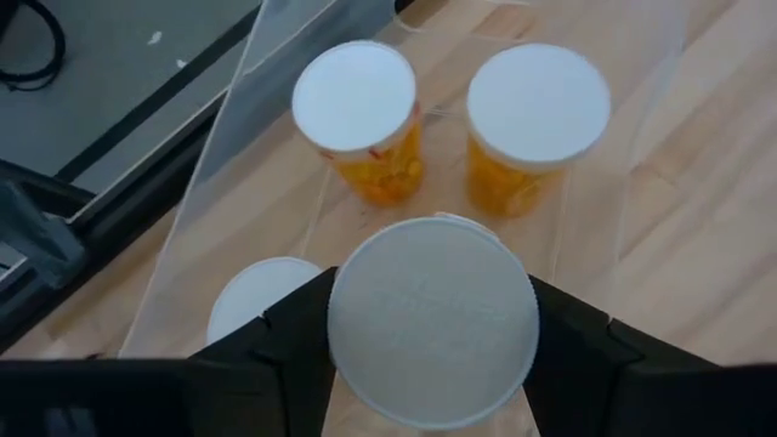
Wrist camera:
### How wide should I open the fingers to get around the pale amber medicine bottle at (355, 105) in cm?
4.1 centimetres

### The white cap at (538, 97) less wide than 2 centimetres? Reply YES or NO.
NO

